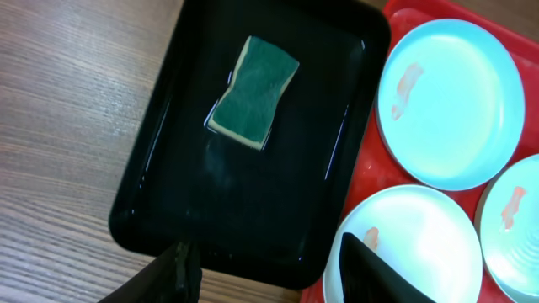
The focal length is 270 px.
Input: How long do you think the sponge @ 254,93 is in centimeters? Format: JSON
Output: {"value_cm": 9.2}
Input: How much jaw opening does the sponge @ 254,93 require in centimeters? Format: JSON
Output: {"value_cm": 4.7}
